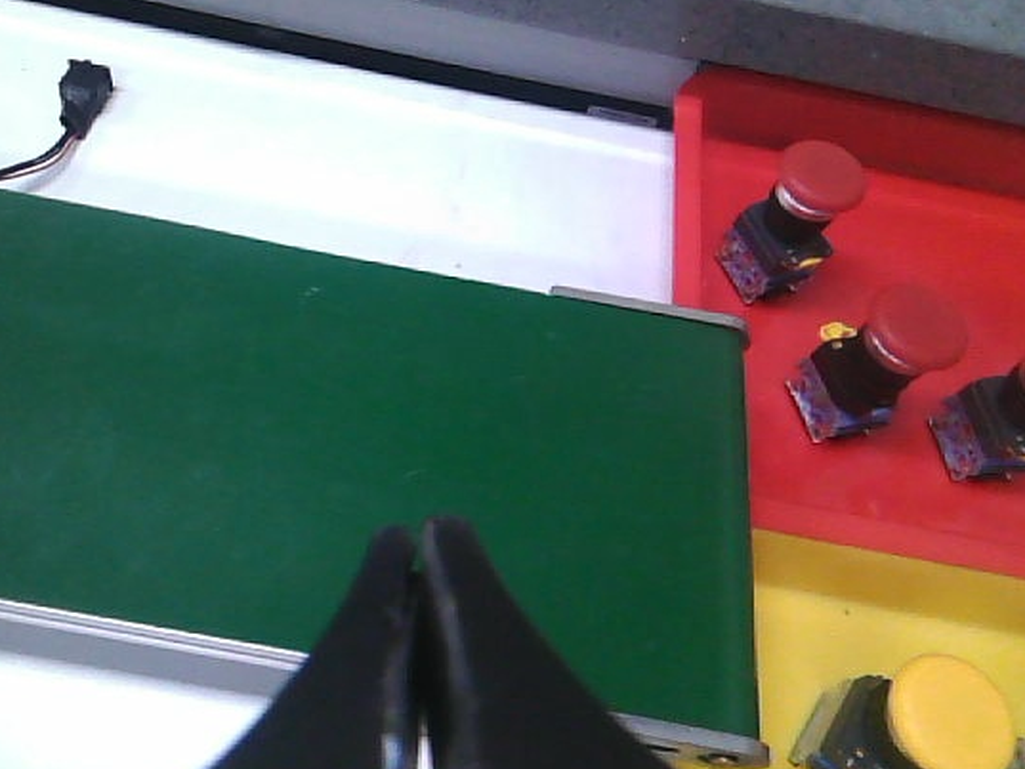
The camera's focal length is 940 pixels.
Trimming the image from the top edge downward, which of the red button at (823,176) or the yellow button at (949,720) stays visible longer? The yellow button
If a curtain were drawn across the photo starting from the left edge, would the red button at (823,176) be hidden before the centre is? No
